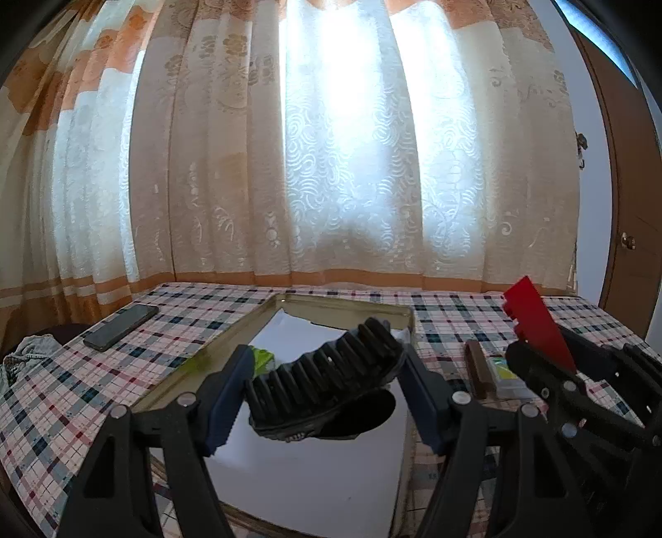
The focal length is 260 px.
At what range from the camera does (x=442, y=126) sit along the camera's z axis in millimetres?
383

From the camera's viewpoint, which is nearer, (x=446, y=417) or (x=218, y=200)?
(x=446, y=417)

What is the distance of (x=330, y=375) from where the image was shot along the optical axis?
3.62 inches

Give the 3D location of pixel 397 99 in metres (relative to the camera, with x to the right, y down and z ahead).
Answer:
(0.138, -0.342, 0.367)

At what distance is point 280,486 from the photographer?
0.436 ft

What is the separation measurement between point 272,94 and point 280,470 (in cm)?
57.1

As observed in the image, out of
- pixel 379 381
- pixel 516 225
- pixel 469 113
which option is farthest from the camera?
pixel 516 225

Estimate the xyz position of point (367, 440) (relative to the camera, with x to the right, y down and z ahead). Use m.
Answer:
(0.036, 0.129, 0.175)

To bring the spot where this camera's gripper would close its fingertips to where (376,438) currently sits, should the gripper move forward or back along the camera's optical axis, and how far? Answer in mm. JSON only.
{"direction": "forward", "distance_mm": 46}

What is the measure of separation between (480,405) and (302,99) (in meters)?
0.53

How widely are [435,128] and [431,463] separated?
20.47 inches

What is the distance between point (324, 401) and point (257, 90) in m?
0.54

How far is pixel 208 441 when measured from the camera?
2.37 inches

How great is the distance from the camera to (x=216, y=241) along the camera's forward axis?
530 millimetres

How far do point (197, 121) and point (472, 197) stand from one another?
23.81 inches

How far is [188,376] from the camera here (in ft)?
0.65

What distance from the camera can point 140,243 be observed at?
0.51 m

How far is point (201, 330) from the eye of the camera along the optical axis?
1.170 ft

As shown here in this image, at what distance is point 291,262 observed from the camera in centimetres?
52.7

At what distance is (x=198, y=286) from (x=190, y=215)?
168 mm

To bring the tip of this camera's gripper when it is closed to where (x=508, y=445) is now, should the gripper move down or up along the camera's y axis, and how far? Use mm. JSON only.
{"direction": "down", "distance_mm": 19}

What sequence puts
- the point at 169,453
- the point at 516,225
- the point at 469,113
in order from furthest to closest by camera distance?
the point at 516,225, the point at 469,113, the point at 169,453

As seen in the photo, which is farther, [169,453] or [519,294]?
[519,294]

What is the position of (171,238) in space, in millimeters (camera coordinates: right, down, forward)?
(-371, -109, 533)

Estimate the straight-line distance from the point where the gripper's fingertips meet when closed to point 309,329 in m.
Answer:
0.23

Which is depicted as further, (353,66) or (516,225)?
(516,225)

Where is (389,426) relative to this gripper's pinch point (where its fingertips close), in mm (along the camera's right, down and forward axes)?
(58, 89, 58)
